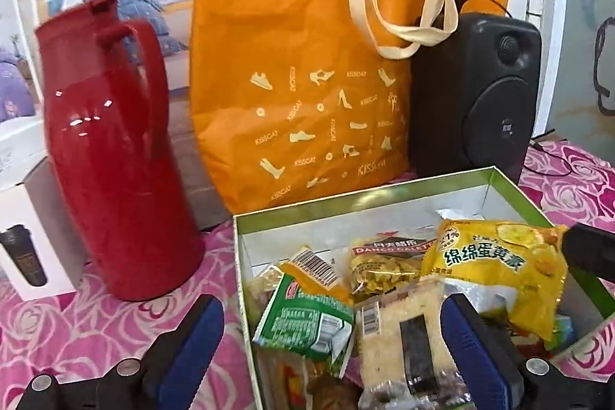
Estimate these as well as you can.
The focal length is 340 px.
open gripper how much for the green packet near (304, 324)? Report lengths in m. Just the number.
0.041
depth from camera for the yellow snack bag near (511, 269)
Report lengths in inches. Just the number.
7.5
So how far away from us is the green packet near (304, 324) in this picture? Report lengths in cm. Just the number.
19.8
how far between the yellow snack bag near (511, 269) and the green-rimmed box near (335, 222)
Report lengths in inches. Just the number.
6.8
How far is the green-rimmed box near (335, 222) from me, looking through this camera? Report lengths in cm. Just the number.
32.2
